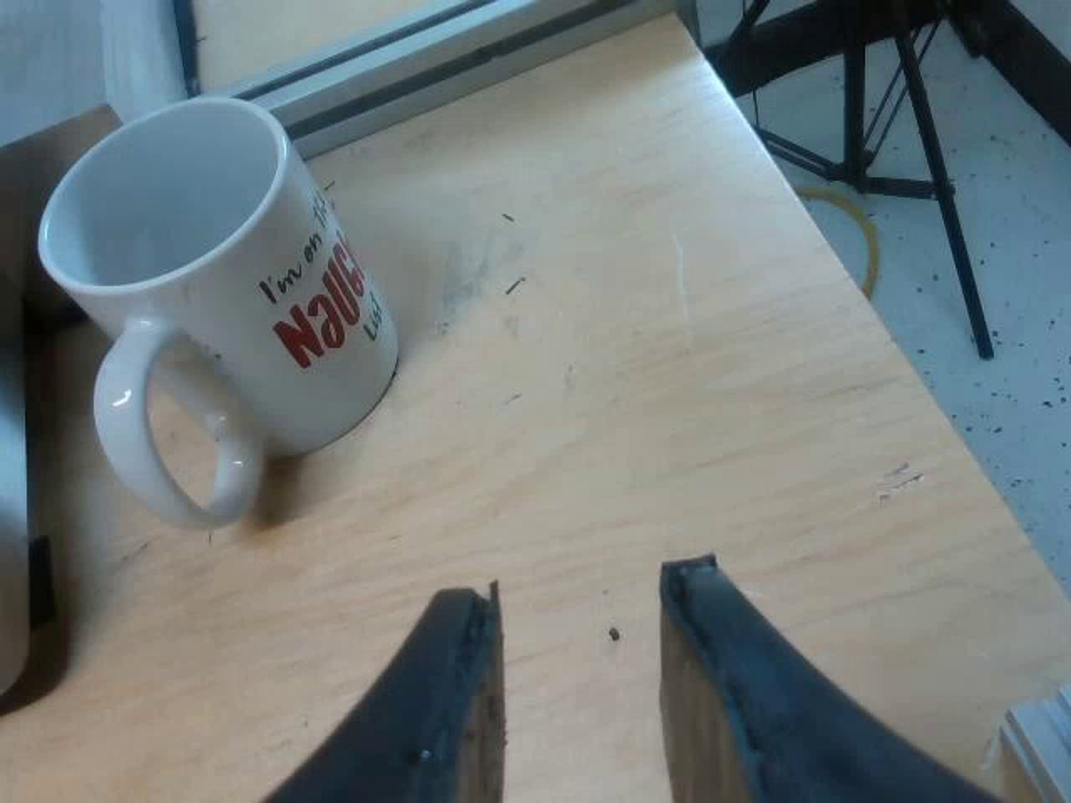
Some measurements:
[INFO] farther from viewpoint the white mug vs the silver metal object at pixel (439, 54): The silver metal object.
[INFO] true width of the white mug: 8.8 cm.
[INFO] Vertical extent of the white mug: 9.5 cm.
